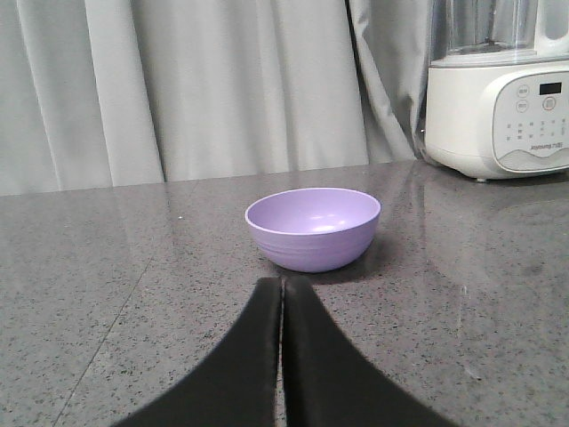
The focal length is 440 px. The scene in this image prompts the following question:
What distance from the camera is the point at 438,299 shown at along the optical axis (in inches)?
14.87

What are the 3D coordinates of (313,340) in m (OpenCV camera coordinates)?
(0.005, 0.027, 0.085)

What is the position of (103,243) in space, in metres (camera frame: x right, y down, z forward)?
(-0.229, 0.056, 0.564)

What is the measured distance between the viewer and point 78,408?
290 mm

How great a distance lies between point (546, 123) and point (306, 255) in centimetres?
42.0

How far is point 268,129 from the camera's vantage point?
32.30 inches

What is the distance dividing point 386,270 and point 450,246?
8.9 centimetres

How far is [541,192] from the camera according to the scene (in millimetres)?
608

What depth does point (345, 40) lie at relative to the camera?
30.09 inches

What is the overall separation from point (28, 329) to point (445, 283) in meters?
0.367

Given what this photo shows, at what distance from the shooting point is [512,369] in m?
0.292

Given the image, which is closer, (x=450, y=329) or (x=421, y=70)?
(x=450, y=329)

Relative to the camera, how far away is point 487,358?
30.3 centimetres

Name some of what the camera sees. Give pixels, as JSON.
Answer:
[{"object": "glossy round lavender bowl", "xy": [313, 227]}]

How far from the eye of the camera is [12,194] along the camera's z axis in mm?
832

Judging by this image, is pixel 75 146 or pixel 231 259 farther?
pixel 75 146

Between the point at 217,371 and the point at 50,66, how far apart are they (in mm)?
826
